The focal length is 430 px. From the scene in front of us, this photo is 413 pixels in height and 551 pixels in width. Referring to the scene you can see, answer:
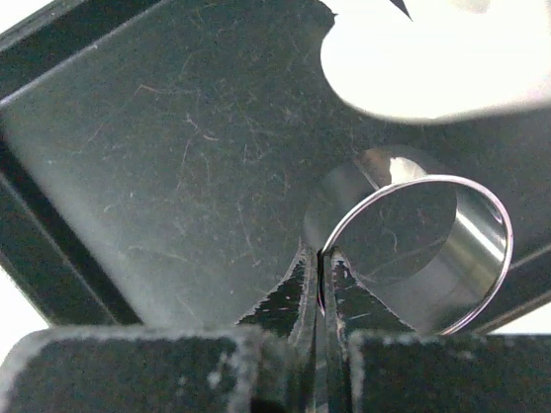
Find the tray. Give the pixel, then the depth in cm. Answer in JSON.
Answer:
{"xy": [99, 164], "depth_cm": 23.0}

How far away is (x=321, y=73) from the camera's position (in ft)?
0.692

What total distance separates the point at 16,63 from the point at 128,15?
0.054m

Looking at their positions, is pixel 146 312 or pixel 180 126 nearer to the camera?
pixel 180 126

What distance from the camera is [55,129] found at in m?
0.226

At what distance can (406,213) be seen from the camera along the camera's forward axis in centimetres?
22.7

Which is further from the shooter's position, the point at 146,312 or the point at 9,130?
the point at 146,312

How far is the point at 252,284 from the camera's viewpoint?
9.57 inches

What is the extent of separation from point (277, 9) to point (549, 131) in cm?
15.5

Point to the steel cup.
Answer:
(435,233)

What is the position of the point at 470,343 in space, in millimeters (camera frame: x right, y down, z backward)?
(16, 11, -33)

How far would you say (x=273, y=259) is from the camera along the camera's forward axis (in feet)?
0.782

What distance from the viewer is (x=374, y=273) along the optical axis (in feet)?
0.776

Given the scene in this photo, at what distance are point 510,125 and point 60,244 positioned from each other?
248 millimetres

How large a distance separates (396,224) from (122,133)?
0.151 metres

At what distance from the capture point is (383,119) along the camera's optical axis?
21.5 centimetres

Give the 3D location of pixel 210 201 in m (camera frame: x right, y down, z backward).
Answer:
(-0.034, -0.003, -0.232)

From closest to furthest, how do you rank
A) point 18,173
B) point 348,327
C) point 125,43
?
1. point 348,327
2. point 125,43
3. point 18,173

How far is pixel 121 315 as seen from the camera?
9.92 inches
